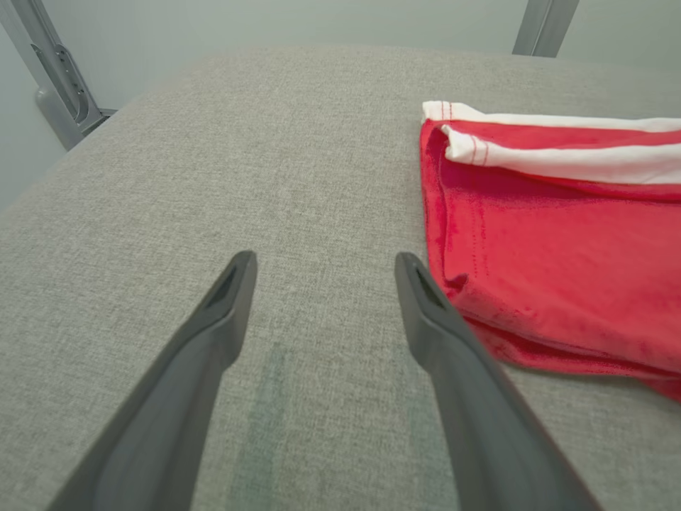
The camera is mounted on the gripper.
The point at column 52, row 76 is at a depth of 74.5 cm.
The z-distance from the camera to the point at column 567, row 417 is 12.1 cm.
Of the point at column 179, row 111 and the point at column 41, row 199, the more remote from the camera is the point at column 179, row 111.
